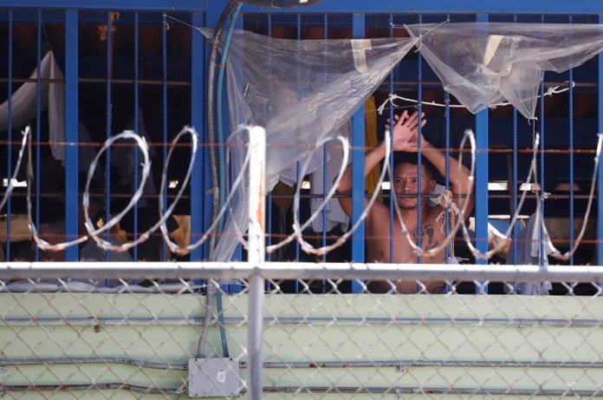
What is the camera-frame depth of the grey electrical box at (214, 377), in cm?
1035.2
